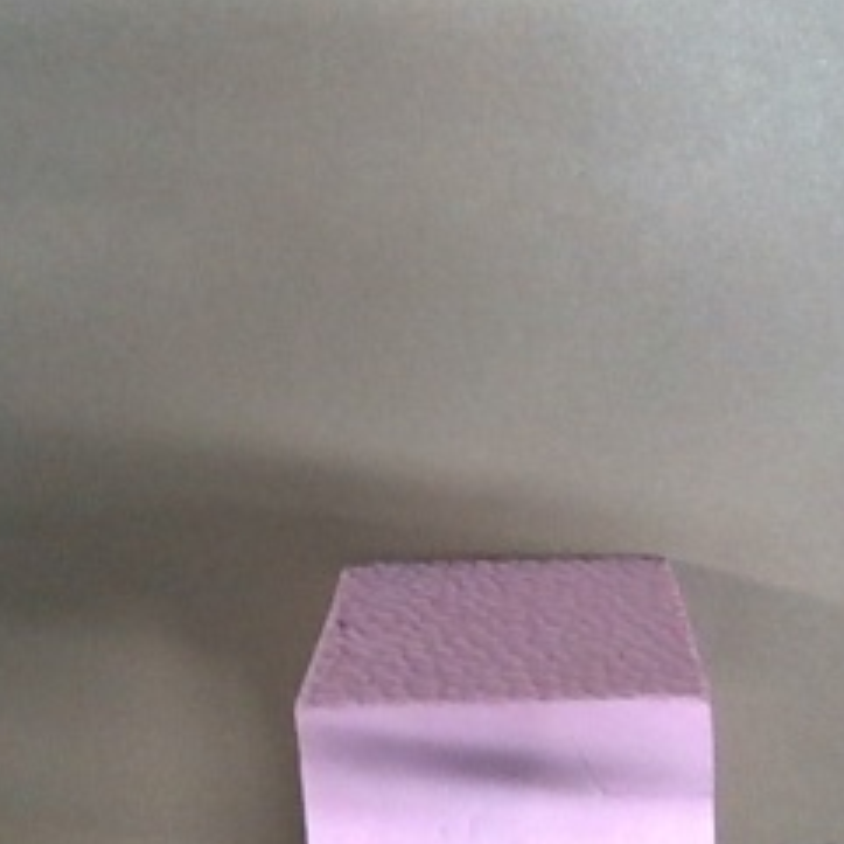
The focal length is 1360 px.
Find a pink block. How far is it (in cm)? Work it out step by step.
Location: (506, 719)
Edges: (310, 818), (713, 813)
Apparent span = √((713 - 310)² + (818 - 813)²) = 403 px
True span ≈ 5.8 cm
Distance = focal length × true span / apparent span = 1360 × 5.8 / 403 = 19.6 cm
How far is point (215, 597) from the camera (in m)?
0.252
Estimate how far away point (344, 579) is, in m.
0.243
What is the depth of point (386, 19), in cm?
22.6
